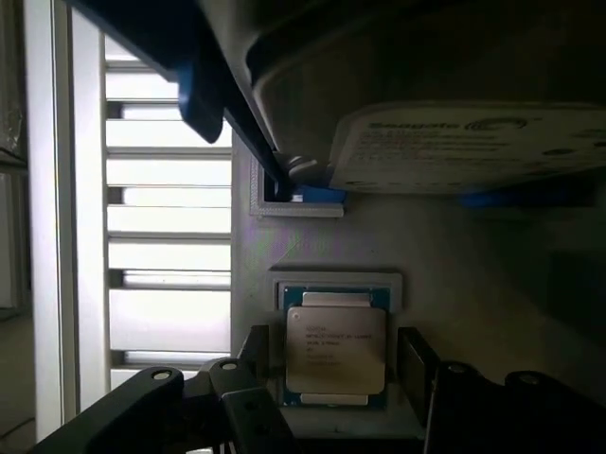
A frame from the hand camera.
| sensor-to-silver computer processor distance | 156 mm |
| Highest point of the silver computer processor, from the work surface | 18 mm |
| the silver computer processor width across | 41 mm |
